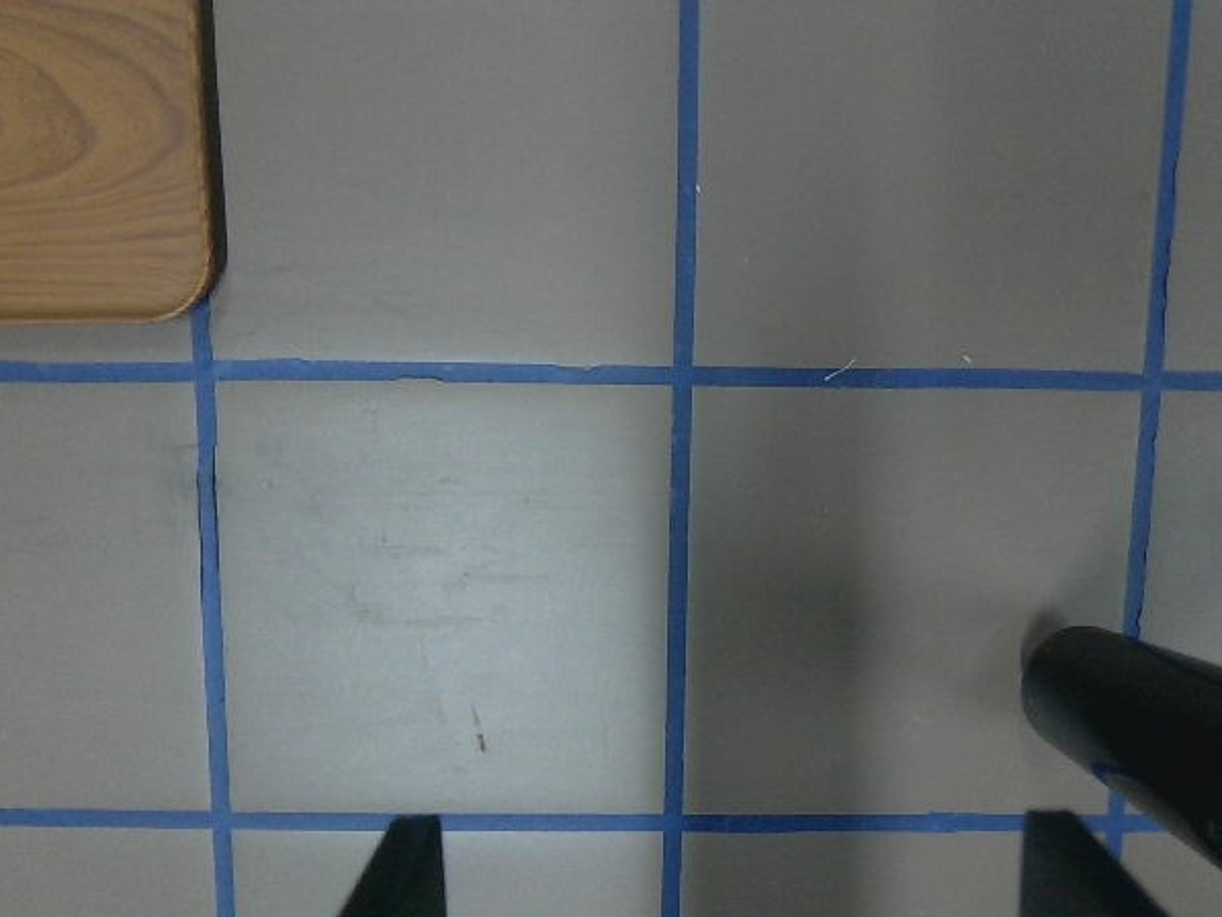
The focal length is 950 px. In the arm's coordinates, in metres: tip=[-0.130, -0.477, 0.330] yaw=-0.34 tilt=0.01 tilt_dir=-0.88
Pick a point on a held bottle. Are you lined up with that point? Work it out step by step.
Held bottle: at (1180, 746)
Where the gripper would land: (670, 533)
Error right in the image ~ 0.187 m
Error up in the image ~ -0.060 m
Image right, in the arm's axes = (cos(yaw), sin(yaw)) = (cos(-0.34), sin(-0.34)) = (0.943, -0.333)
Image up, in the arm's axes = (-sin(yaw), cos(yaw)) = (0.333, 0.943)
Move = error right * image right + error up * image up = 0.187 * (0.943, -0.333) + (-0.060) * (0.333, 0.943) = (0.156, -0.119) m
Target = tip + move = (-0.130, -0.477) + (0.156, -0.119) = (0.026, -0.596) m
Distance to move = sqrt(0.156**2 + (-0.119)**2) = 0.196 m
Lined up (within 0.02 m)? 0.196 >= 0.02, so no
